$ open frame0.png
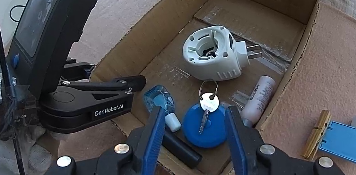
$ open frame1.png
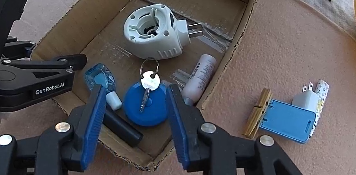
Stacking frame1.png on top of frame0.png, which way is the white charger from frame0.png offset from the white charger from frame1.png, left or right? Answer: right
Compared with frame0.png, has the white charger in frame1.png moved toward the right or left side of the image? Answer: left
